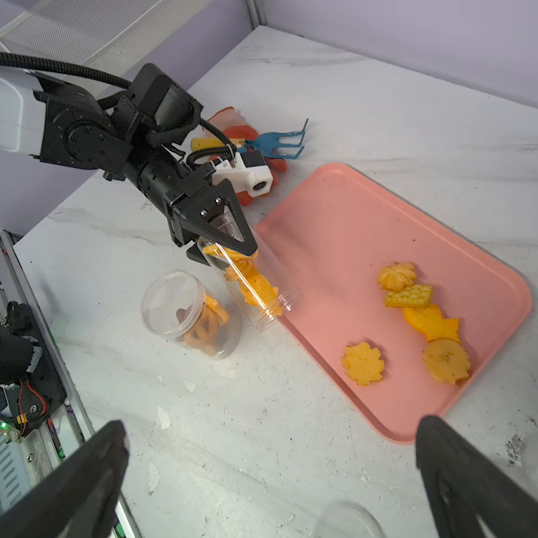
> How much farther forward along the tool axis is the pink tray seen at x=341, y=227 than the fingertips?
33.3 centimetres ahead.
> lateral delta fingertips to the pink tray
For the pink tray: 9.7 centimetres right.
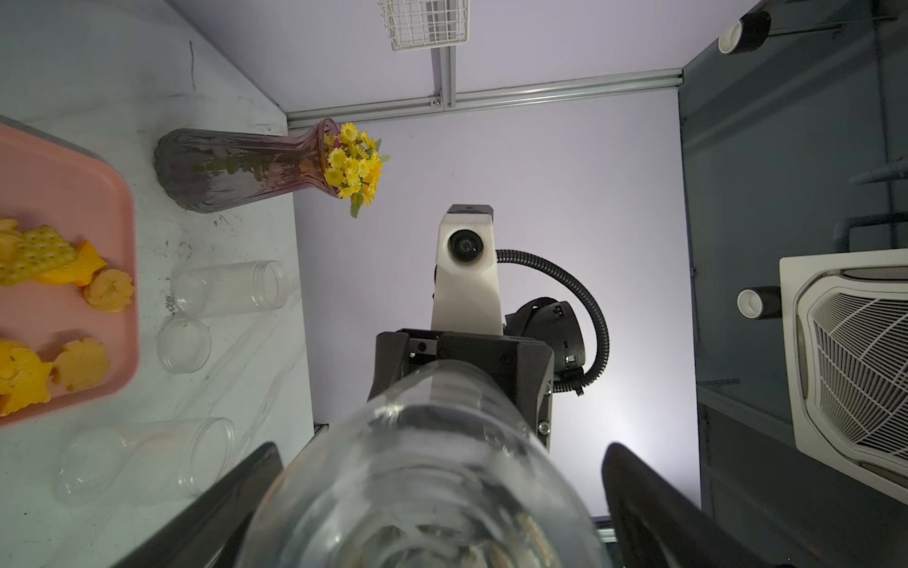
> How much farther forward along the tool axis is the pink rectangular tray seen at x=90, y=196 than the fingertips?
25.8 centimetres ahead.
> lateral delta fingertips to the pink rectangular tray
For the pink rectangular tray: 35.7 centimetres left.
